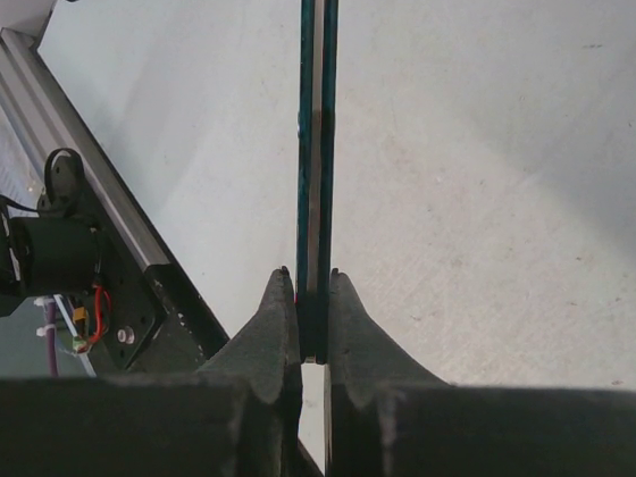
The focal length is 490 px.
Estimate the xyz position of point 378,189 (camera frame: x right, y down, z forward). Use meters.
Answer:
(0.033, -0.027, 0.268)

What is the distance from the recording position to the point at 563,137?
0.214 m

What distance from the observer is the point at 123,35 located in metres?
0.408

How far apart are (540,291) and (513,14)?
130mm

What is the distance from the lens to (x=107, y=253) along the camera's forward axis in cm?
39.9

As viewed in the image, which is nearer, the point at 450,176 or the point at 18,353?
the point at 450,176

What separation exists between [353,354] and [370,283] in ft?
0.615

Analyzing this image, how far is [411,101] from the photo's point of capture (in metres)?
0.256

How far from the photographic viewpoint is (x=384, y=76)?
26.6 centimetres

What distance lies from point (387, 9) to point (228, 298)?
206 millimetres

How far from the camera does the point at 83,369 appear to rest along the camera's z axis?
17.37 inches

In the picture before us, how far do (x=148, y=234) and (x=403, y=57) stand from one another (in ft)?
0.796

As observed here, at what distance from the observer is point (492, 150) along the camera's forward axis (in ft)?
0.763

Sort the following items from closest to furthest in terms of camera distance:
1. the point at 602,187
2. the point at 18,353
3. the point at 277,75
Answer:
1. the point at 602,187
2. the point at 277,75
3. the point at 18,353

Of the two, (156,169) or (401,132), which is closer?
(401,132)

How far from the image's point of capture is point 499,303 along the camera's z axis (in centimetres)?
23.1

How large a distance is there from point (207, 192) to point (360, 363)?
0.935 feet

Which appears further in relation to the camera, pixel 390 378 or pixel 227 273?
pixel 227 273

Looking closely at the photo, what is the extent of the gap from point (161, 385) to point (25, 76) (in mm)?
588

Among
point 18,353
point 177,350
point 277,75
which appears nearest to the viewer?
point 277,75

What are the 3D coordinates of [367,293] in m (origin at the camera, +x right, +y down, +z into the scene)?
(0.027, 0.030, 0.272)

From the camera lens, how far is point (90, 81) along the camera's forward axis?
17.23 inches

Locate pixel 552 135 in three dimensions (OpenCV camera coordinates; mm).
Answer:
(105, -46, 217)
